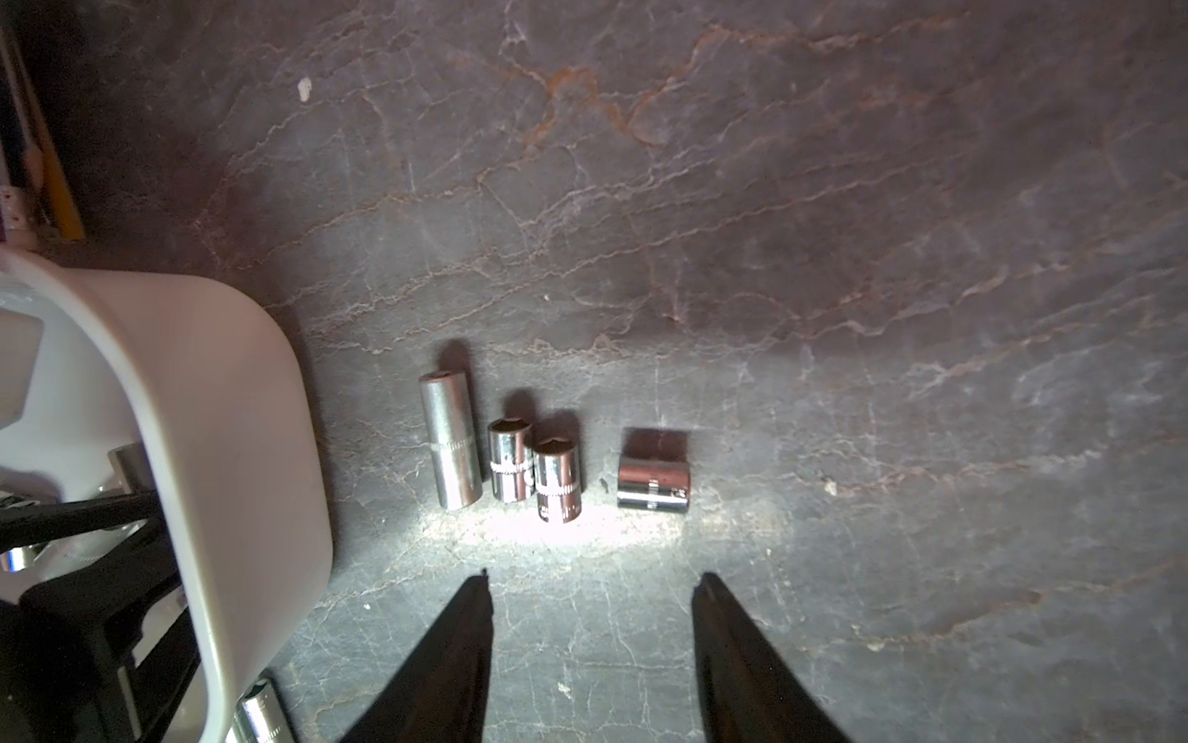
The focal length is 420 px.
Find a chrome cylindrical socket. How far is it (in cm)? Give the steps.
Position in the image: (443, 385)
Edge pixels: (441, 371), (463, 506)
Span in pixels = √((463 - 441)² + (506 - 371)²) = 137 px
Physical span ≈ 4.9 cm
Distance = focal length · physical span / span in pixels = 420 · 4.9 / 137 = 15.0 cm
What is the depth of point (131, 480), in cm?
18.9
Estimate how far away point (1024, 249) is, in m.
0.129
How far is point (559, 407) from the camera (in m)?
0.160
